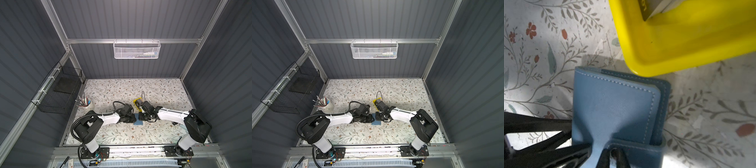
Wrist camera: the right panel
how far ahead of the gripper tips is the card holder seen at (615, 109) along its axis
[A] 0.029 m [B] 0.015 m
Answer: B
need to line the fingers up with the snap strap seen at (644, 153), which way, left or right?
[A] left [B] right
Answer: B
